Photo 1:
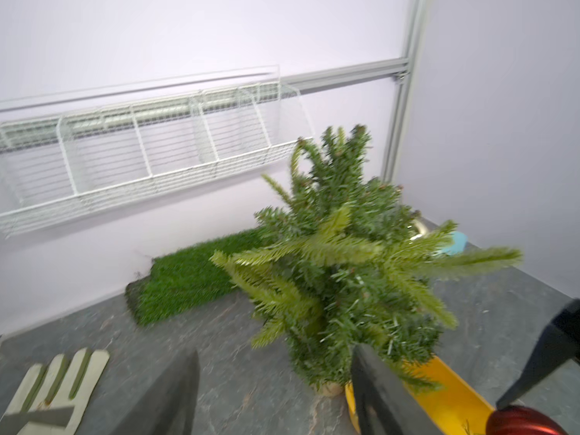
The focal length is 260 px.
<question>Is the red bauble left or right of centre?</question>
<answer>right</answer>
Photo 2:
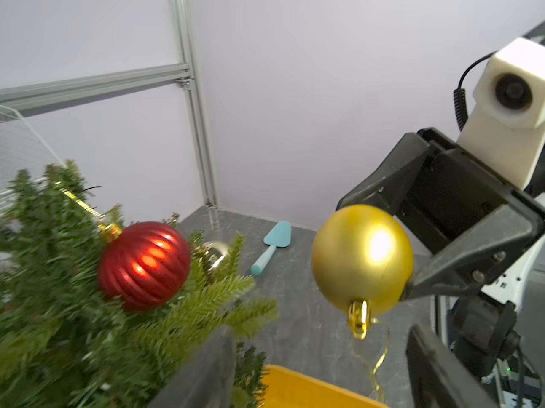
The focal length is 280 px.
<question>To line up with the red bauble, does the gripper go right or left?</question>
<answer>left</answer>
